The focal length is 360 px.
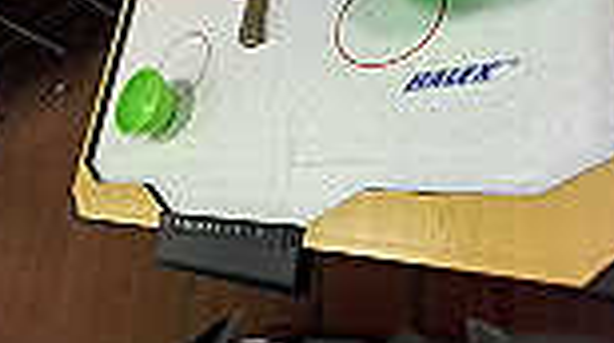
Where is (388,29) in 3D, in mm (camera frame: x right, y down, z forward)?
(90, -156, 397)

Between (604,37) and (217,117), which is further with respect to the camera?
(217,117)

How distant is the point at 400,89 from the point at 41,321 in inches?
103.19

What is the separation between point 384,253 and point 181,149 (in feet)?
1.177

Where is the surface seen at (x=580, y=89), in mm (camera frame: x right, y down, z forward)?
(213, -64, 281)

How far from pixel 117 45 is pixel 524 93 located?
2.435 ft

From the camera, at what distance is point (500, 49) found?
1.063ft

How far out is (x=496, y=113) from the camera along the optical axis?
0.311 m

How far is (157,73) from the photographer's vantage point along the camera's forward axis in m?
0.560

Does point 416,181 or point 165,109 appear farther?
point 165,109

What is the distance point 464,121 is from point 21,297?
300.7 cm

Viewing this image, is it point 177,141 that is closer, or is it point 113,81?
point 177,141

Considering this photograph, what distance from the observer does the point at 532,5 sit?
1.046 ft

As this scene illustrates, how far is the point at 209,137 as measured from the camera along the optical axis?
0.514m

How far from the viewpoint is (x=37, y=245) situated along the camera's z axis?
7.991 feet

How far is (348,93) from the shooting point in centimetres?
40.4

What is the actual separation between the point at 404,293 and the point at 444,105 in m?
0.830

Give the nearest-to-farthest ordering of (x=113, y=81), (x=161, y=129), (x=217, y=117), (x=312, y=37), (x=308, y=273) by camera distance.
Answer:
(x=308, y=273) → (x=312, y=37) → (x=217, y=117) → (x=161, y=129) → (x=113, y=81)

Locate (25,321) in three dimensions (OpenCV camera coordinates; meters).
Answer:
(-1.764, 0.941, 2.252)

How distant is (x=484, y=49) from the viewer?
13.06 inches

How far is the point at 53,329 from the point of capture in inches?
80.06

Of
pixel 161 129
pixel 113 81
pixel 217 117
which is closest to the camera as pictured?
pixel 217 117

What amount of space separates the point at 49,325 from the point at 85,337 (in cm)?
42.1
